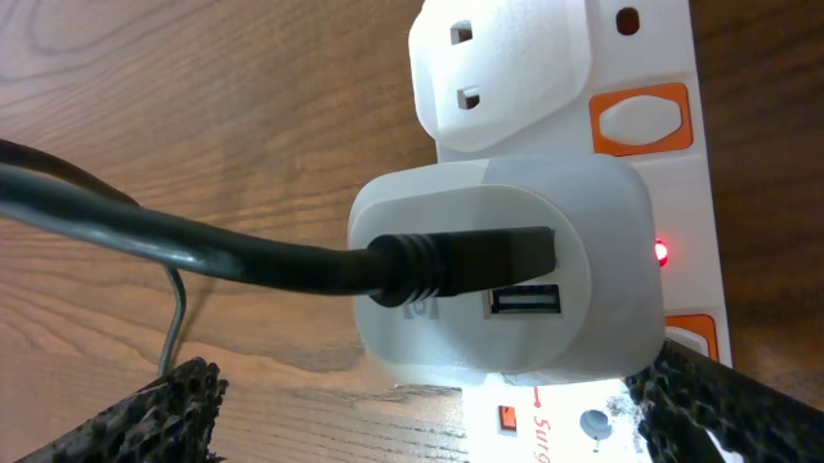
Need depth of the white adaptor @ x=564, y=328 from the camera. No need to be exact. 7 cm
How far should the hand move laterally to line up with the white adaptor @ x=564, y=328? No need to be exact. 3 cm to the right
